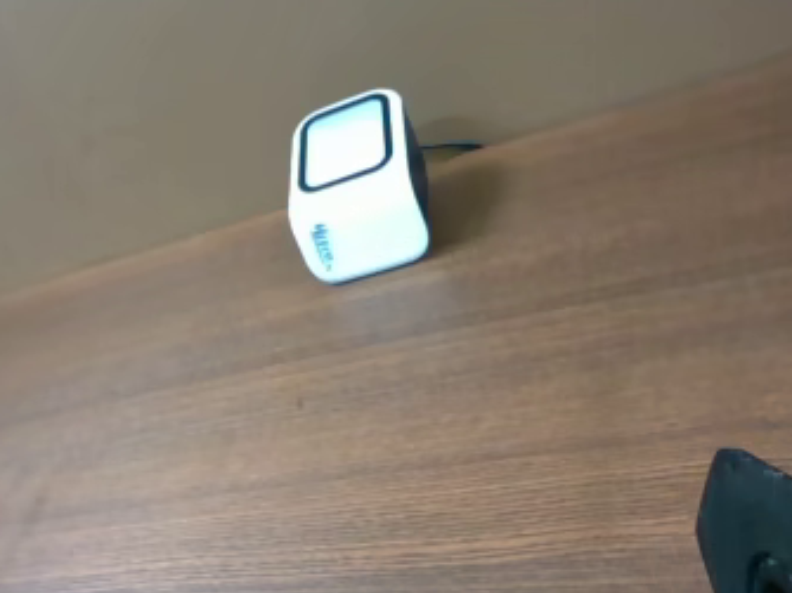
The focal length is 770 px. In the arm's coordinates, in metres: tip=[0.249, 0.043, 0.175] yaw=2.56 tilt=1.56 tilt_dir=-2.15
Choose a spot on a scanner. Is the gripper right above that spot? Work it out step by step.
Scanner: pixel (358, 187)
Going straight down, the gripper lands: below the image
Offset right in the image ≈ -0.040 m
Offset up in the image ≈ 0.395 m
Image right, in the arm's axes = (cos(yaw), sin(yaw)) = (cos(2.56), sin(2.56)) = (-0.836, 0.549)
Image up, in the arm's axes = (-sin(yaw), cos(yaw)) = (-0.549, -0.836)
Move = offset right × image right + offset up × image up = -0.040 × (-0.836, 0.549) + 0.395 × (-0.549, -0.836) = (-0.183, -0.352) m
Goal = tip + move = (0.249, 0.043) + (-0.183, -0.352) = (0.066, -0.309) m
Distance to move = √((-0.183)² + (-0.352)²) = 0.397 m
Lined up (within 0.02 m)? 0.397 ≥ 0.02, so no
